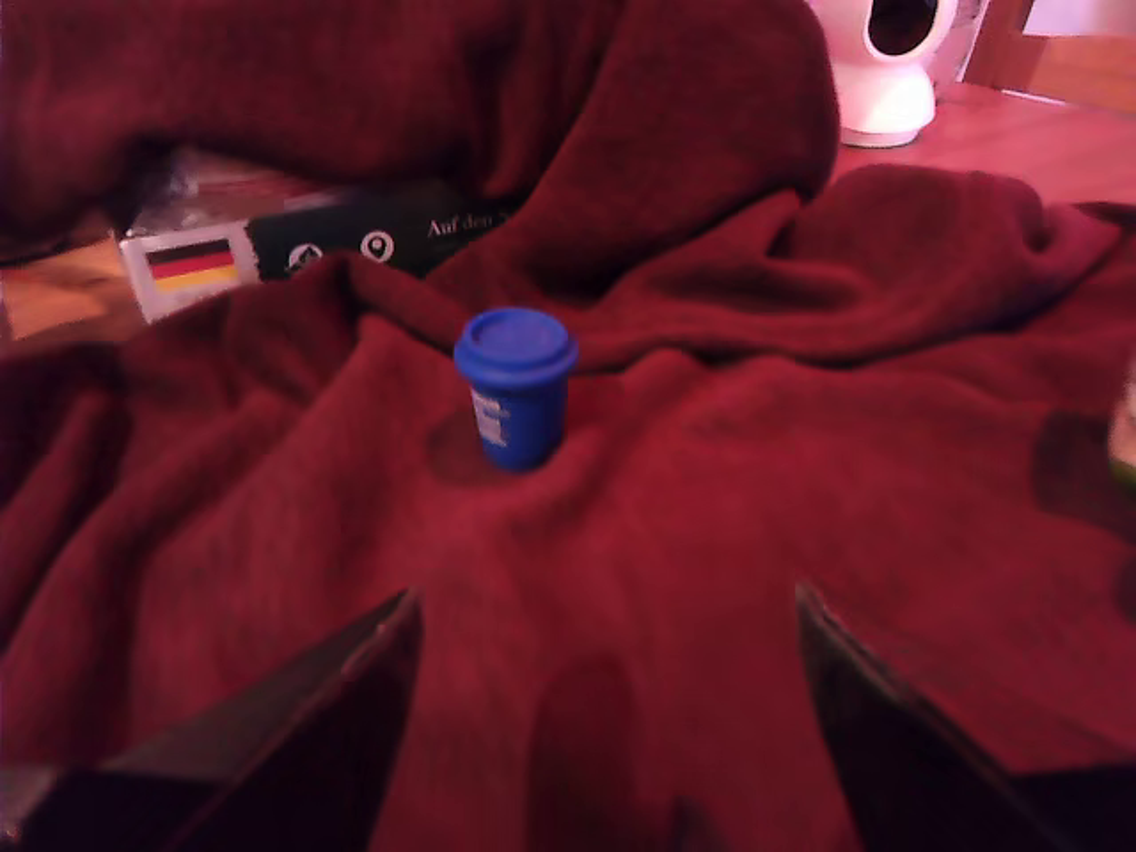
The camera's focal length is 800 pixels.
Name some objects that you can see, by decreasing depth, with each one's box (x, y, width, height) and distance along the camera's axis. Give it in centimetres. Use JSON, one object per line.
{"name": "white plastic device", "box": [809, 0, 149, 147], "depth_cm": 50.6}
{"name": "box with German flag", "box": [119, 181, 398, 140], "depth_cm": 27.5}
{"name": "dark red blanket", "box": [0, 0, 1136, 852], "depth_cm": 26.5}
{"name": "blue cup with lid", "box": [454, 307, 125, 163], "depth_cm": 22.2}

